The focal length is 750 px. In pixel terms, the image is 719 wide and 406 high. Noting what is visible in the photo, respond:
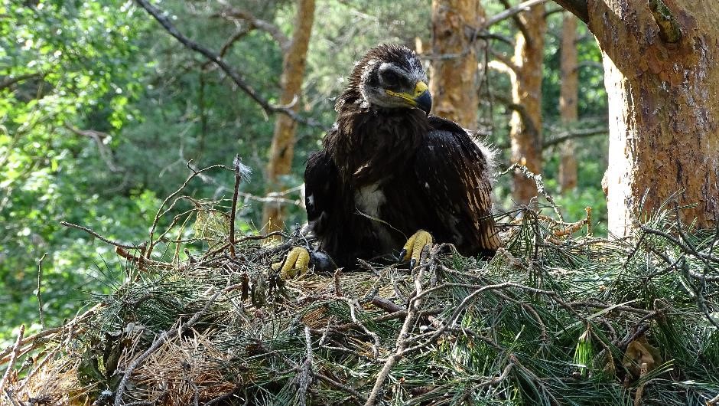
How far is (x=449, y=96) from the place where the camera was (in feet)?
25.0

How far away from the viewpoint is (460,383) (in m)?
2.33

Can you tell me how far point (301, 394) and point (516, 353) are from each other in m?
0.71

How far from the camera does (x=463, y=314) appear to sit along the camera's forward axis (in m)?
2.66

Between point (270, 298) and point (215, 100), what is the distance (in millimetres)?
15012

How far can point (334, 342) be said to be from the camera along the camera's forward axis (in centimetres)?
276

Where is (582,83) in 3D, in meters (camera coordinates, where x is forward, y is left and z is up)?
(23.16, -6.89, 3.67)

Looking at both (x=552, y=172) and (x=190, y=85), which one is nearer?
(x=190, y=85)

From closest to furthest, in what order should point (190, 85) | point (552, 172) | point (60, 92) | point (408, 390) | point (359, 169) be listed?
point (408, 390), point (359, 169), point (60, 92), point (190, 85), point (552, 172)

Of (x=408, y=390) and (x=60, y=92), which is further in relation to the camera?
(x=60, y=92)

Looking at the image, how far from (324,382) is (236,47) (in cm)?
1597

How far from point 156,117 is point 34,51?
21.9 feet

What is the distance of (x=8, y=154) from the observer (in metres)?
10.2

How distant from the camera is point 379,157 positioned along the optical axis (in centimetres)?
418

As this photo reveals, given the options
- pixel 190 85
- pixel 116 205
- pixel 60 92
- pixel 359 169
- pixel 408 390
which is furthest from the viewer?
pixel 190 85

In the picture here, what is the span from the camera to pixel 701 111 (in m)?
3.64

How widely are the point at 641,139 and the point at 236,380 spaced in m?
2.36

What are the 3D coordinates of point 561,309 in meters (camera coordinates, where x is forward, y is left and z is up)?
(2.64, -0.71, -0.37)

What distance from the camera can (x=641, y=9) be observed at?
365 cm

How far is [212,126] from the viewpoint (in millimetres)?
17422

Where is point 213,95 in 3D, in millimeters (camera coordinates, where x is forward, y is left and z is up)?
(17578, 3435, 2520)

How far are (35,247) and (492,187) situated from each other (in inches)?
313

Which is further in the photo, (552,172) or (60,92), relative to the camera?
(552,172)
